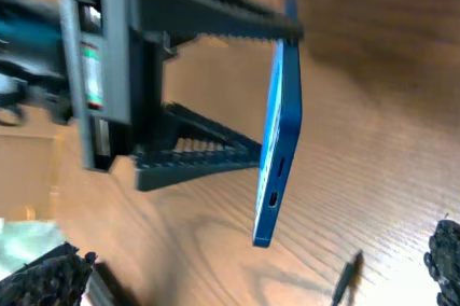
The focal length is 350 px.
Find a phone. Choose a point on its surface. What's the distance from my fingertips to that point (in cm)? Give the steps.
Where the fingertips would meet: at (241, 264), depth ≈ 9.5 cm
Phone: at (284, 99), depth ≈ 12.3 cm
Forward = object depth - fingertip depth = 12.3 - 9.5 = 2.8 cm
Right of the fingertips ≈ 1.5 cm
Down from the fingertips ≈ -4.8 cm
Total distance = √(forward² + right² + down²) = √(2.8² + 1.5² + (-4.8)²) = 5.8 cm
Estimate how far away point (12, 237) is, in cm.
85.1
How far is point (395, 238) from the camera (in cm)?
23.8
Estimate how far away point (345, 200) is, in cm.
26.9
